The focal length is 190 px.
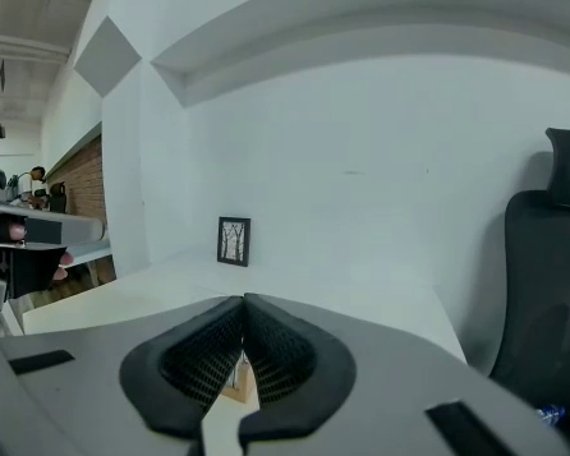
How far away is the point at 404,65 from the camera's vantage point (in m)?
0.35

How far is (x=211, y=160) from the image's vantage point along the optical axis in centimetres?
59.3

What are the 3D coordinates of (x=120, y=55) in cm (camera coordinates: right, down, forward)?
(-53.0, -57.3, 33.7)

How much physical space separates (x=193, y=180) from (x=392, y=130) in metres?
0.65

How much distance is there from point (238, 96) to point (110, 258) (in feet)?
4.92

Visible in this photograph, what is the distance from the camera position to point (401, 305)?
40.5 centimetres

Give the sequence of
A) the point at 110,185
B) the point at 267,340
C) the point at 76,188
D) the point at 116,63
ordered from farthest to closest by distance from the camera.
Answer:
the point at 76,188
the point at 110,185
the point at 116,63
the point at 267,340

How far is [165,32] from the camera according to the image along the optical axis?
0.34 meters

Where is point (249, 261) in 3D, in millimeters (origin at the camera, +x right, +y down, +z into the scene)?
(-112, 110, 623)

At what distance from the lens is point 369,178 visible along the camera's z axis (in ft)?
1.51

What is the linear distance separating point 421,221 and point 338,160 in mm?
255

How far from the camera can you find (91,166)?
39.53 inches

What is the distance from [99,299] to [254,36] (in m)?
0.83

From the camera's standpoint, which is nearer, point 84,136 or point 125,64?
point 125,64

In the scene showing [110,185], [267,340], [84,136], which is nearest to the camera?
[267,340]

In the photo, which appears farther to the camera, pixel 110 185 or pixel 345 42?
pixel 110 185

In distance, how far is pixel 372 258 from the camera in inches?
19.68

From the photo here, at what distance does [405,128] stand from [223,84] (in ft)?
1.84

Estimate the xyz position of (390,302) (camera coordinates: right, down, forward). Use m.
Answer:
(0.242, 0.171, 0.423)

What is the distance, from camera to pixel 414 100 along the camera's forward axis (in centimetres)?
37.3

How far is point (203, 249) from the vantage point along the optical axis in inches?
27.06

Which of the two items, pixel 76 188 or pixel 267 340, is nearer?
pixel 267 340

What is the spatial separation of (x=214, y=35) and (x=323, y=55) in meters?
0.32
